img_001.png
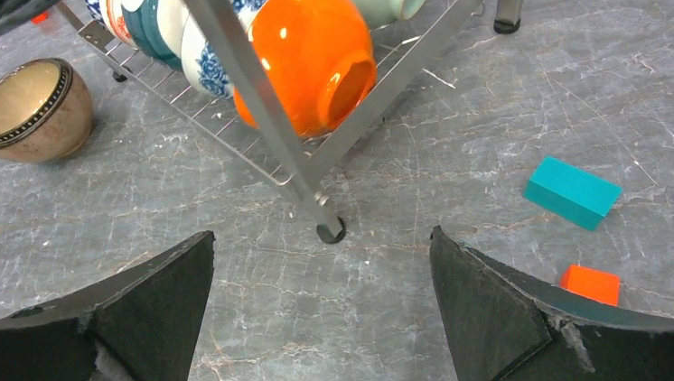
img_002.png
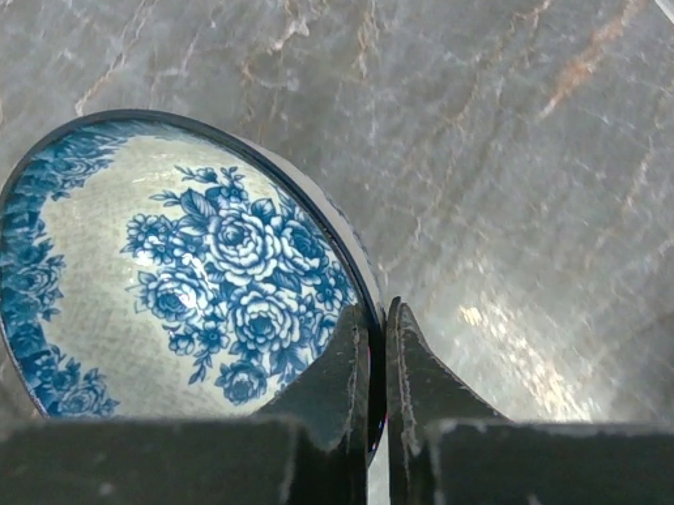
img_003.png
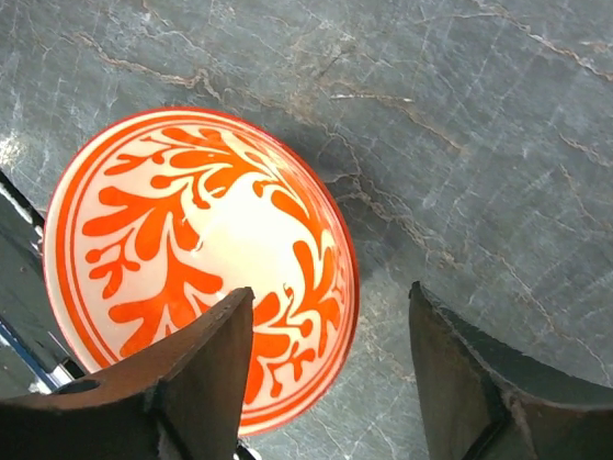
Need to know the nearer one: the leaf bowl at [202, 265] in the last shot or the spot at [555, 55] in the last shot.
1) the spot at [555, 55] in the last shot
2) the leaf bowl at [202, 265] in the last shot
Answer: 1)
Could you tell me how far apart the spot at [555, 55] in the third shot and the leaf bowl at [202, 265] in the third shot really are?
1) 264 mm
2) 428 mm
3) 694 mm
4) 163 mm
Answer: 4)
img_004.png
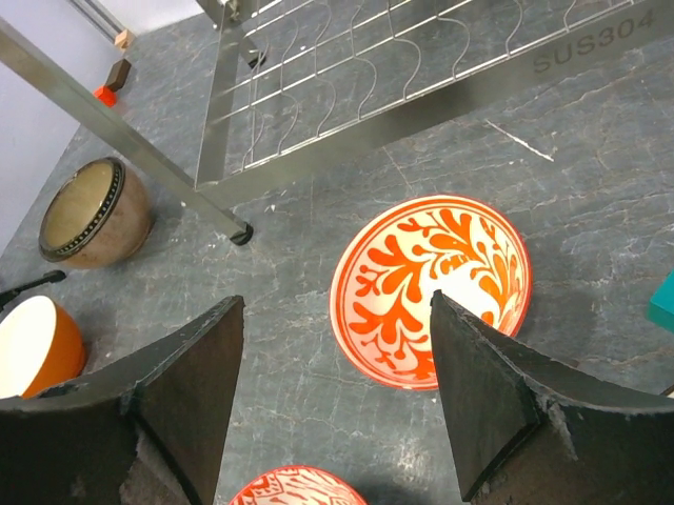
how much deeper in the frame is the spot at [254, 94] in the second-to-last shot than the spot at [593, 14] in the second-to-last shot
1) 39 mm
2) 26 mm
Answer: 1)
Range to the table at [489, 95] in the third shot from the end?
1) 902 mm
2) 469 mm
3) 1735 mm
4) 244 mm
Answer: 4)
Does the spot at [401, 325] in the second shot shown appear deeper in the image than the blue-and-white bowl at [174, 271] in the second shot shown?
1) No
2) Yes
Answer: 1)
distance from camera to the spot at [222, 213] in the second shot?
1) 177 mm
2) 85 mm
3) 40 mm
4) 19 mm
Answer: 1)
